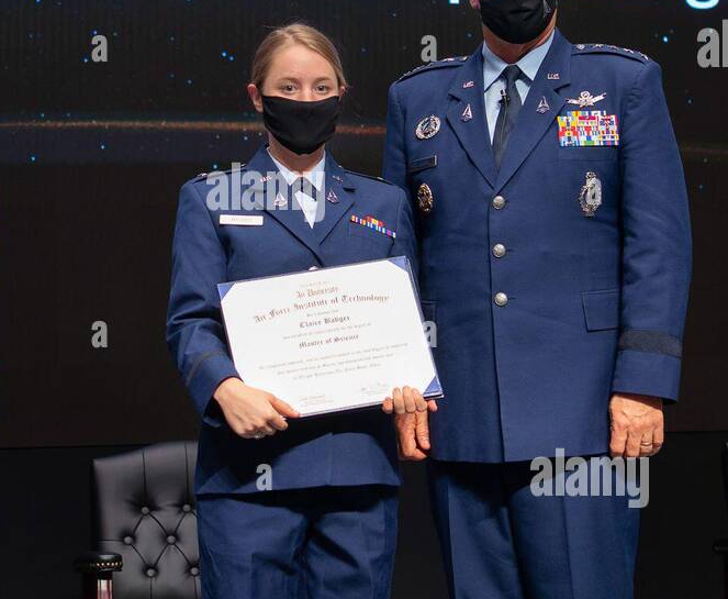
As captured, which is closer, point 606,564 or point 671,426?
point 606,564

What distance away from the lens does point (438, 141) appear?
2811 mm

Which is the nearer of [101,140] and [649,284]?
[649,284]

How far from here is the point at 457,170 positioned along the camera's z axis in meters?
2.77

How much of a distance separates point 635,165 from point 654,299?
9.9 inches

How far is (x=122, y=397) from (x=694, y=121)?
6.34 ft

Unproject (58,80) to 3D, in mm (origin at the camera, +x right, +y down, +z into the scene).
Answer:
(-891, -638, 4218)

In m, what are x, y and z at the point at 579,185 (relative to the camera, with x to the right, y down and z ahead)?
(0.40, -0.21, 2.73)

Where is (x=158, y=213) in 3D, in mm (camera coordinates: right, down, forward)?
(-605, -252, 4283)

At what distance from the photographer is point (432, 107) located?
2.85 m

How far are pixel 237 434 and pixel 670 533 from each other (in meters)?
2.43

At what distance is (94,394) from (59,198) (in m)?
0.58

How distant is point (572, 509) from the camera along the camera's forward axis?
2.60 metres

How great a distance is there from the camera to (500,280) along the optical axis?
271cm

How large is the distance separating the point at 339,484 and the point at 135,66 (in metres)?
2.06

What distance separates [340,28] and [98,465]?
1.47m

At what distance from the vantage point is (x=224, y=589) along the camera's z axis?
2.59 metres

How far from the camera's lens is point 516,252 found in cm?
271

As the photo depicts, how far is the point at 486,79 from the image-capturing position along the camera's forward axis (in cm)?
283

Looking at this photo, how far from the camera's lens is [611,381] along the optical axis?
8.86 feet

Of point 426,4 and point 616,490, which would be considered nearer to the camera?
point 616,490
